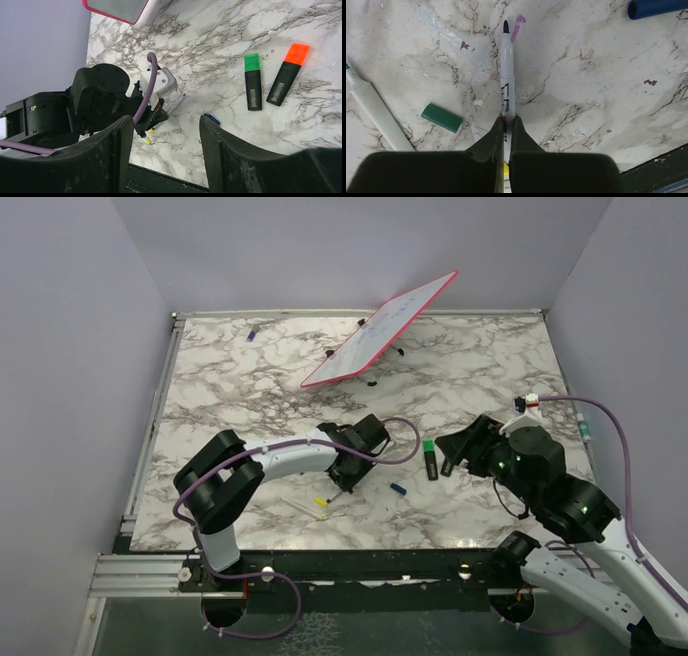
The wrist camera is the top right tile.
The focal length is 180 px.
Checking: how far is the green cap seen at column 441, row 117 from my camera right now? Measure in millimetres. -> Roughly 141 millimetres.
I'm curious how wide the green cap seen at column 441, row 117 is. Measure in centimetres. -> Best guess: 1.4 centimetres.
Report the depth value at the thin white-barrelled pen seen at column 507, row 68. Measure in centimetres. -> It's 11.8 centimetres away.
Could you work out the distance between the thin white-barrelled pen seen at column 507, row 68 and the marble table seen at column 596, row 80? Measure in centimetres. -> Around 6.6 centimetres, point to point.
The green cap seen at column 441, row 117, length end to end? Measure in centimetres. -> My estimate is 3.0 centimetres.
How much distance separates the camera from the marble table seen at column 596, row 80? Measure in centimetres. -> Somewhere near 12.9 centimetres.
